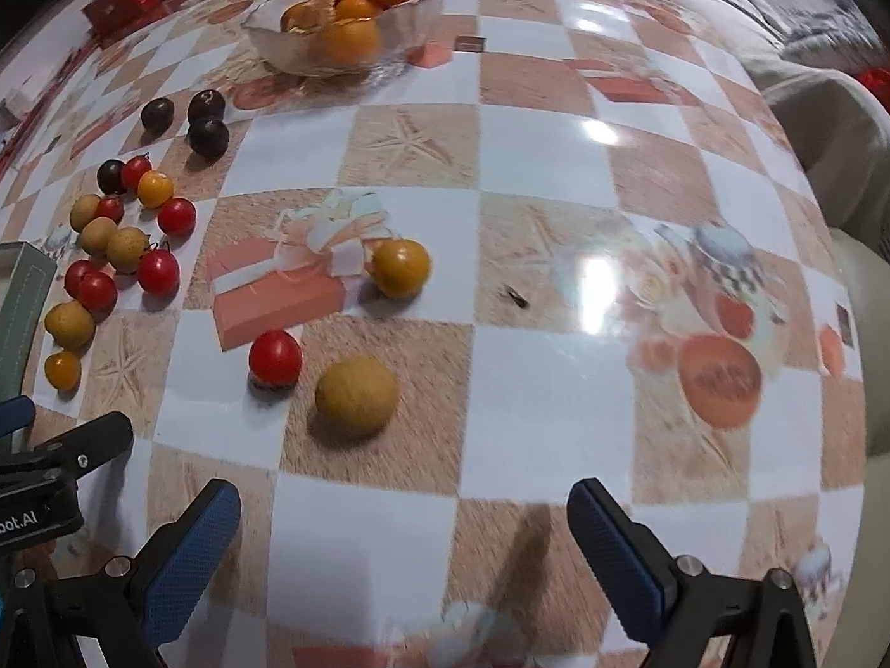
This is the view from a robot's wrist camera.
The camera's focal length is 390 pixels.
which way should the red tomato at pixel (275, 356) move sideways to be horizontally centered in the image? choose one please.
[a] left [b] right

b

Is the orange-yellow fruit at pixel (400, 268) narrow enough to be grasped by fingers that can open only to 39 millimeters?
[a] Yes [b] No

a

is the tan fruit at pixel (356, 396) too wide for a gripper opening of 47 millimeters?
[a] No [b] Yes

a

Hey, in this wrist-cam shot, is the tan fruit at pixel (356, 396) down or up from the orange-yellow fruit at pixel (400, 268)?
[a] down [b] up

a

